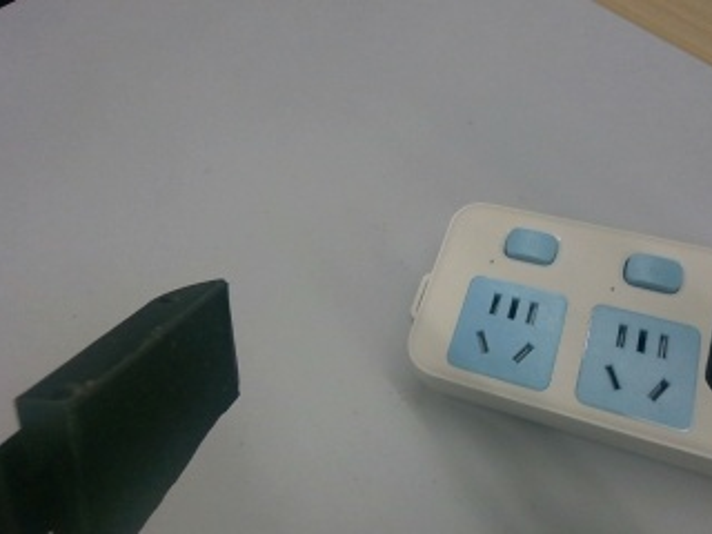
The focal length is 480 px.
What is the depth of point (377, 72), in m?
0.272
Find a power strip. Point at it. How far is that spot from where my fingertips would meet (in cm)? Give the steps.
Where the fingertips would meet: pixel (464, 303), depth ≈ 11.2 cm
Power strip: pixel (566, 305), depth ≈ 16.3 cm
Ahead = object depth - fingertip depth = 16.3 - 11.2 = 5.1 cm
Right of the fingertips ≈ 3.9 cm
Down from the fingertips ≈ 0.5 cm
Total distance = sqrt(ahead^2 + right^2 + down^2) = sqrt(5.1^2 + 3.9^2 + 0.5^2) = 6.4 cm
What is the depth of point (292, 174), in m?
0.245
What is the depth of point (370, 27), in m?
0.291
